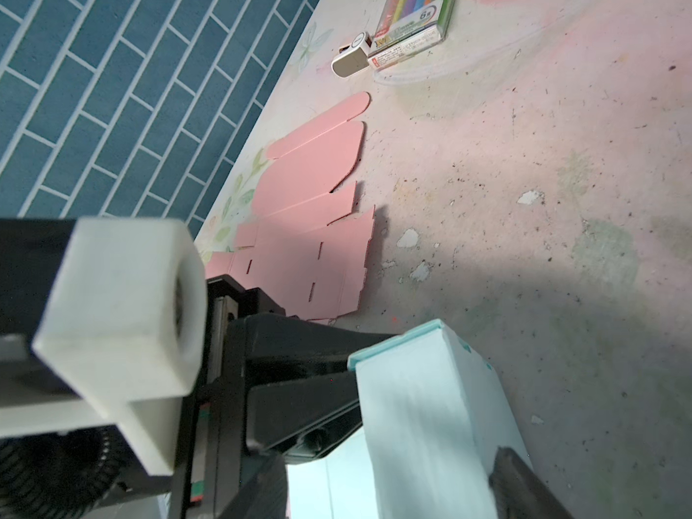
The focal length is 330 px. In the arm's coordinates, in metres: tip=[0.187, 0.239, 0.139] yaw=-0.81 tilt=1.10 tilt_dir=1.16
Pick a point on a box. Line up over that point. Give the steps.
Box: pixel (417, 9)
Going straight down, the gripper lands at: (414, 469)
Gap right in the picture ≈ -0.018 m
Gap up in the picture ≈ 0.430 m
Picture right, in the arm's axes = (cos(yaw), sin(yaw)) = (cos(-0.81), sin(-0.81)) = (0.689, -0.724)
Picture up, in the arm's axes = (-sin(yaw), cos(yaw)) = (0.724, 0.689)
Move = gap right × picture right + gap up × picture up = -0.018 × (0.689, -0.724) + 0.430 × (0.724, 0.689) = (0.299, 0.309) m
Target = tip + move = (0.187, 0.239) + (0.299, 0.309) = (0.486, 0.548) m
Length of the move = √(0.299² + 0.309²) = 0.430 m
Lined up to begin with (within 0.02 m)? 0.430 ≥ 0.02, so no
